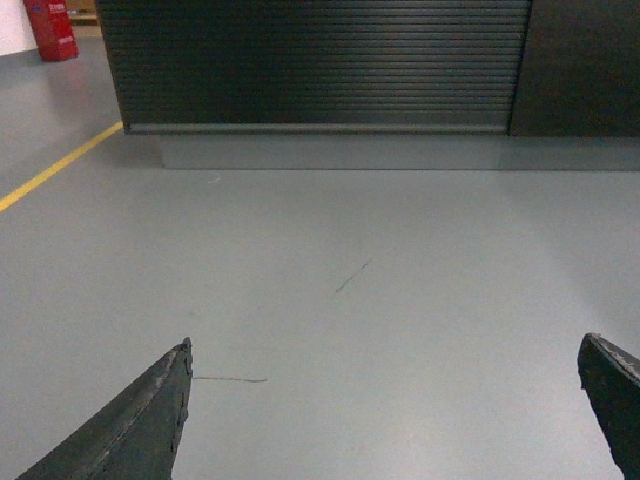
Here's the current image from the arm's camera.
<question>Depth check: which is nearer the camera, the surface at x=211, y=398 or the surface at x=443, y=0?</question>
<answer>The surface at x=211, y=398 is closer to the camera.</answer>
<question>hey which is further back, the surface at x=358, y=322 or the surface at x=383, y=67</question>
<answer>The surface at x=383, y=67 is the more distant one.</answer>
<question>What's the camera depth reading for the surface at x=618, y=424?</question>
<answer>8.0 cm or so.</answer>
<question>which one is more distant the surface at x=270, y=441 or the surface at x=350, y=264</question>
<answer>The surface at x=350, y=264.</answer>
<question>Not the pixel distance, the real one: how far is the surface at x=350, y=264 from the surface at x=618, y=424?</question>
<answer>approx 109.0 cm</answer>
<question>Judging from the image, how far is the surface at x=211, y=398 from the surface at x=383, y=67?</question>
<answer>Close to 112.2 cm.</answer>
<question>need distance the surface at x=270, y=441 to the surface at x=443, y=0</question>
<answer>They're about 128.7 cm apart.</answer>
